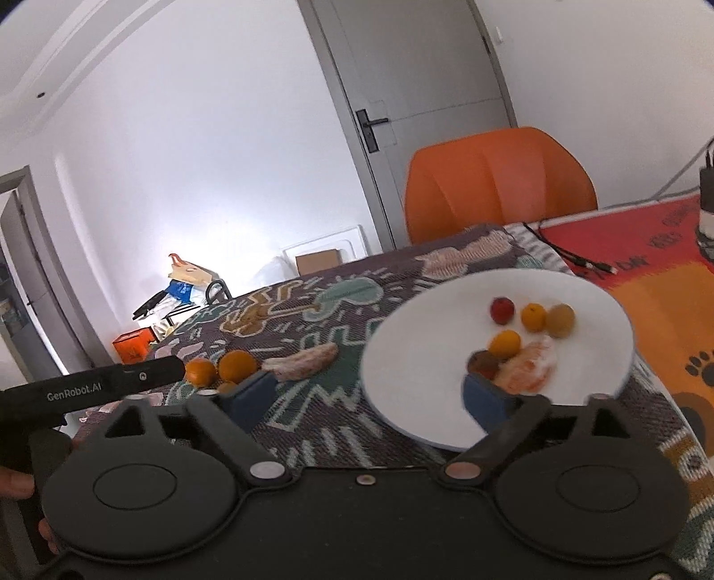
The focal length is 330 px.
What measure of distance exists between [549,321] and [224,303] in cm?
57.7

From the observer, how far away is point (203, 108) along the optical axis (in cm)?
150.8

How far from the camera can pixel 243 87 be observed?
145.6 centimetres

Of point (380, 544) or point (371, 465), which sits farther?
point (371, 465)

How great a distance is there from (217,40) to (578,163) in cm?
188.2

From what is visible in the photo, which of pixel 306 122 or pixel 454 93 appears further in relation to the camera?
pixel 306 122

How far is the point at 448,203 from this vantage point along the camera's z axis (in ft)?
2.421

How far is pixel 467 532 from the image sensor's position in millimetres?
40

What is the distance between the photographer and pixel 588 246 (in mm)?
375

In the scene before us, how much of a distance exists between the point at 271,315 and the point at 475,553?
47.5cm

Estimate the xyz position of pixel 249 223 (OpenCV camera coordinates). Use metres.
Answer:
(-0.667, -0.408, 1.792)

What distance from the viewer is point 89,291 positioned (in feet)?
6.607

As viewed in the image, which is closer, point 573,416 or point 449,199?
point 573,416

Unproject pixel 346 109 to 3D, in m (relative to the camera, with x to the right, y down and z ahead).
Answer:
(-0.103, -0.932, 1.491)

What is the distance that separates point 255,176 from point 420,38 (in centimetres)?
115.8

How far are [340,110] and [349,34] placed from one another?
0.441 m

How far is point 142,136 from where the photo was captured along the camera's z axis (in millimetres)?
1576

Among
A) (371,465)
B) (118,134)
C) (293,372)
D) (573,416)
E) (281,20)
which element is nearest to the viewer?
(573,416)

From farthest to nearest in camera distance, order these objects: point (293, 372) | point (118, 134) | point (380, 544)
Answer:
point (118, 134), point (293, 372), point (380, 544)

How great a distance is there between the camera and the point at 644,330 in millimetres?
216

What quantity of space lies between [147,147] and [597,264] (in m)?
2.272

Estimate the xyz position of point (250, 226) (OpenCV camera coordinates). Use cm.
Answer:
(-66.3, -39.1, 179.8)

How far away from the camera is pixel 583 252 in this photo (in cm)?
36.8
